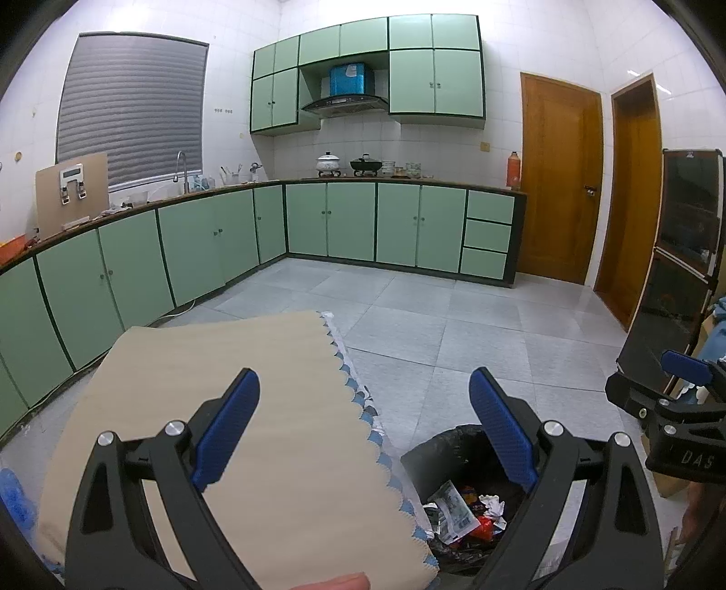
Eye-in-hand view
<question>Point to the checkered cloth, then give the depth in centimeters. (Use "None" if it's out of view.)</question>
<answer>None</answer>
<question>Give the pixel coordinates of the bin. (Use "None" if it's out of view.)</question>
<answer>[458, 495]</answer>
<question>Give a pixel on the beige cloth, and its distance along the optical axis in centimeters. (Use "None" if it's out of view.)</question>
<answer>[295, 424], 35 centimeters</answer>
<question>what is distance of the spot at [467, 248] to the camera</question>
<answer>Its depth is about 209 centimeters.</answer>
